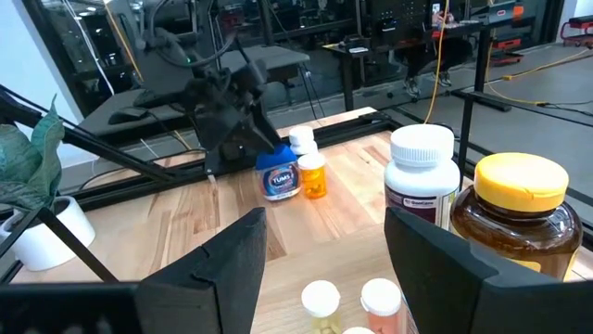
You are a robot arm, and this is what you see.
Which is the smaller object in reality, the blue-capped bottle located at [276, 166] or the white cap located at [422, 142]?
The white cap

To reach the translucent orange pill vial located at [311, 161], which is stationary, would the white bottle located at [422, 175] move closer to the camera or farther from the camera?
Farther

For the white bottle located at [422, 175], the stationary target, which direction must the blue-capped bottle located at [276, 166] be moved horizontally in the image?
Right

